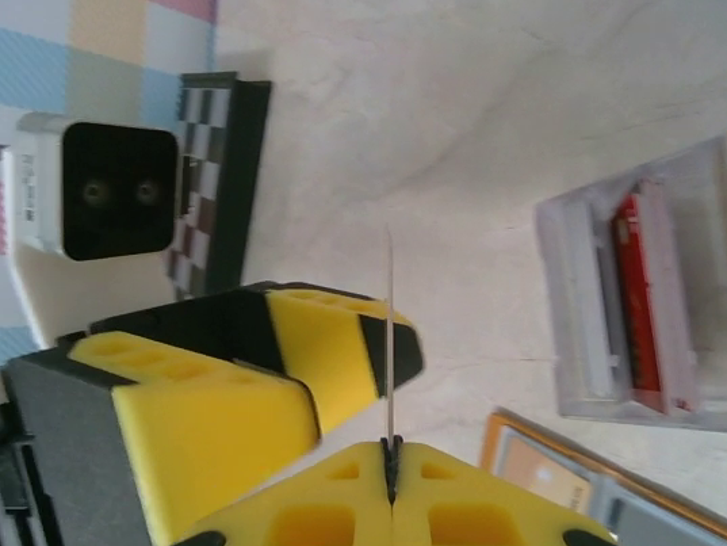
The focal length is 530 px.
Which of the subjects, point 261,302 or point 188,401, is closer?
point 188,401

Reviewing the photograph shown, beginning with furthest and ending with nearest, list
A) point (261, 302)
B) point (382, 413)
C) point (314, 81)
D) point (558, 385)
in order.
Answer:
1. point (314, 81)
2. point (382, 413)
3. point (558, 385)
4. point (261, 302)

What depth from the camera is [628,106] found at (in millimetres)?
268

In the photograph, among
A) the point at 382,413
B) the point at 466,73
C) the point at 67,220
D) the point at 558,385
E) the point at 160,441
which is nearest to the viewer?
the point at 160,441

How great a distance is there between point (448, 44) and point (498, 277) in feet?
0.561

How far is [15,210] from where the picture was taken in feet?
0.528

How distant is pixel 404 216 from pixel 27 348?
535 mm

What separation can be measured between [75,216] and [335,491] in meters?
0.123

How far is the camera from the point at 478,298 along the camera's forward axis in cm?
34.4

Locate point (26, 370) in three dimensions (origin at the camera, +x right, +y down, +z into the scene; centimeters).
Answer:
(-8.0, 2.3, 12.8)

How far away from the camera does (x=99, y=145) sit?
158 mm

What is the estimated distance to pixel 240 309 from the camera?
0.650 ft

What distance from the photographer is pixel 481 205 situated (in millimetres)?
344

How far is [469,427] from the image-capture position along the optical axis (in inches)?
13.59

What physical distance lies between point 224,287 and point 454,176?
342mm

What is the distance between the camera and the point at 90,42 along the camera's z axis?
67.8 cm

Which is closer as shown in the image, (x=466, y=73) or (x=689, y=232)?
(x=689, y=232)

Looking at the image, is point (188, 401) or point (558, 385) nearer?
point (188, 401)

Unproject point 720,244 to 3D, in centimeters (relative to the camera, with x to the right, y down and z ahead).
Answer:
(16.2, -1.3, 23.3)

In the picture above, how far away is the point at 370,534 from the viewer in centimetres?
6.3

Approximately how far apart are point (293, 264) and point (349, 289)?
9.6 centimetres

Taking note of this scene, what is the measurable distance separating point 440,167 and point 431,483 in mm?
320

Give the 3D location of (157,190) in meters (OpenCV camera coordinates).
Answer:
(-0.068, -0.027, 0.178)
